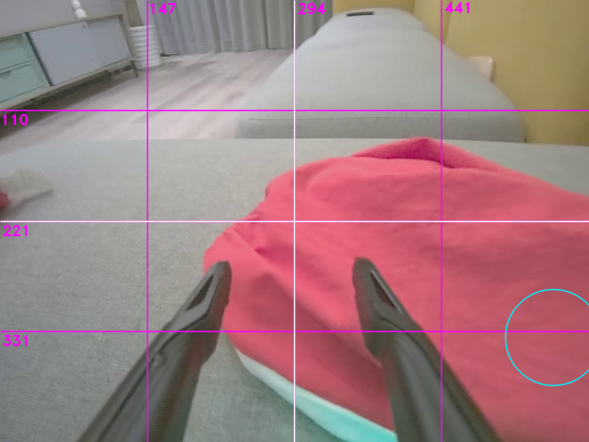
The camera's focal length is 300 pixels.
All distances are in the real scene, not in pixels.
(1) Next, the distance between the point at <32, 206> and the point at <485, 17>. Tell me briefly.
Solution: I'd say 113.4 cm.
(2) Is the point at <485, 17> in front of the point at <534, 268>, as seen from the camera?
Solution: No.
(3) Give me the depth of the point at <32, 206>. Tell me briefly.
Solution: The point at <32, 206> sits about 29.3 cm away.
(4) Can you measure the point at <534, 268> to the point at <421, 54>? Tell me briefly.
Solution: It comes to 85.7 cm.
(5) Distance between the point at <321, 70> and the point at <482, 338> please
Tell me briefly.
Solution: Around 72.2 cm, point to point.
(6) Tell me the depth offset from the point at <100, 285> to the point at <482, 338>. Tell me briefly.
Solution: I'd say -8.5 cm.
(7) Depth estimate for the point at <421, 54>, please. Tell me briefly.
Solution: The depth is 81.2 cm.
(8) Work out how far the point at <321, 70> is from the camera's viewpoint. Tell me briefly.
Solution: Somewhere near 72.2 cm.
